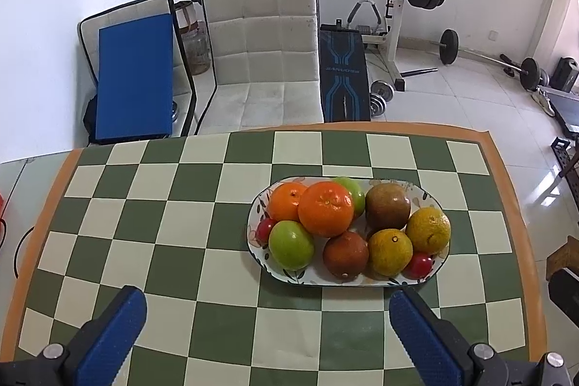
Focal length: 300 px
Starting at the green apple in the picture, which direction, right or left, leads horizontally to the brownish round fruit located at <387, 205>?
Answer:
right
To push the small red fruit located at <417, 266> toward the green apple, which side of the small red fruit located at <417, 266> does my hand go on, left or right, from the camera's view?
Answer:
right
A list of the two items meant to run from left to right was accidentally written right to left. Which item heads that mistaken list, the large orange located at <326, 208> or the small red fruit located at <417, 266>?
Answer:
the small red fruit
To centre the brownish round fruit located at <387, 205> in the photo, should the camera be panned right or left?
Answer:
right
